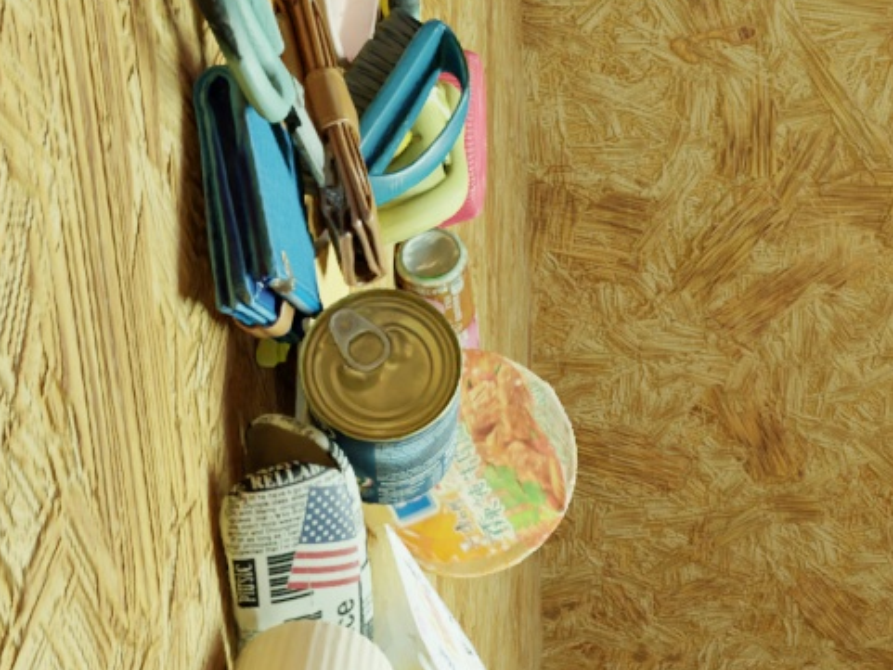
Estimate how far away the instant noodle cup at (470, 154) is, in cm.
139.0
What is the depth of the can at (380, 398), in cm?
82.8
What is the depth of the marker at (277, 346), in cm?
89.1
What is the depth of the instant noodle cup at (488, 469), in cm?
116.2
